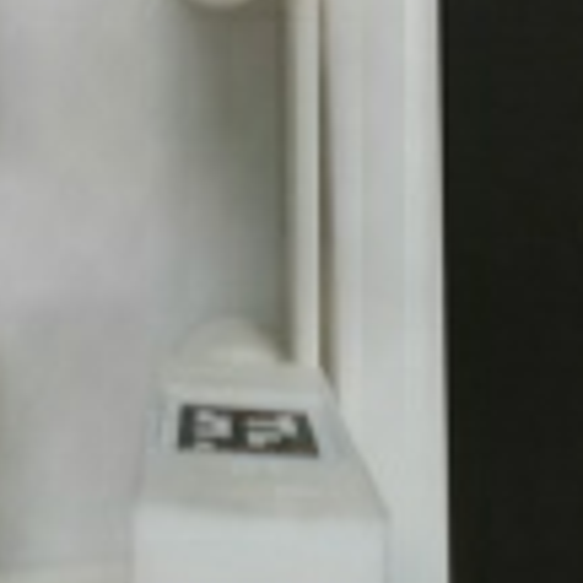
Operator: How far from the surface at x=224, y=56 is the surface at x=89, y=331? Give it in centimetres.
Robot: Just about 4.3 cm.
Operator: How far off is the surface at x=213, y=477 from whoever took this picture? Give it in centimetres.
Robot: Looks like 10.6 cm.
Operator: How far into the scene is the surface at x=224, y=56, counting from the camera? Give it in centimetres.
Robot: It's about 18.0 cm away.
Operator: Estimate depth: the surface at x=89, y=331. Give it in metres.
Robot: I'd estimate 0.181 m.
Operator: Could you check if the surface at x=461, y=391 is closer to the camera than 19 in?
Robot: Yes
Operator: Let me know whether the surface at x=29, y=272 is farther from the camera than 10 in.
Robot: No
